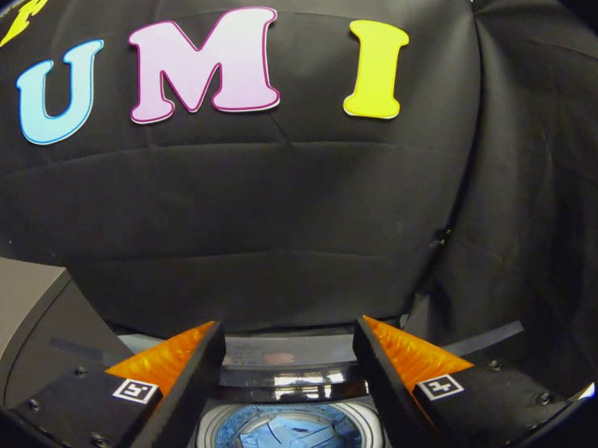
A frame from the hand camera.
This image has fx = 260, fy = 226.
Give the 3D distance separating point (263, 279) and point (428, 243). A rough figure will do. 55 centimeters.
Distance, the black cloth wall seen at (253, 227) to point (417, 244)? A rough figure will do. 52 centimeters.
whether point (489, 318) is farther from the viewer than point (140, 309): No.
